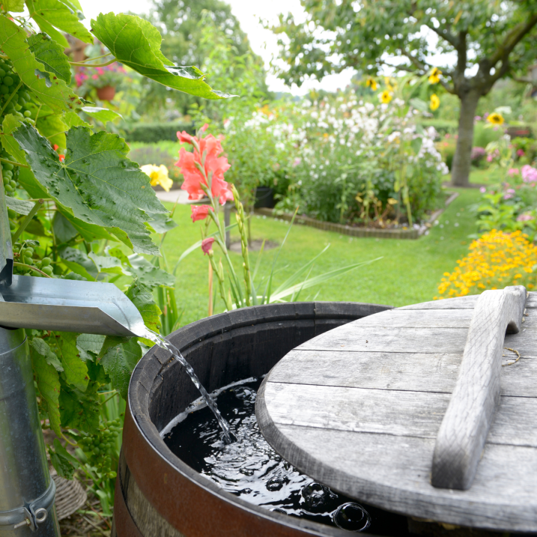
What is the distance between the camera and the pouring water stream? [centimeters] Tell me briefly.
95.4 cm, roughly.
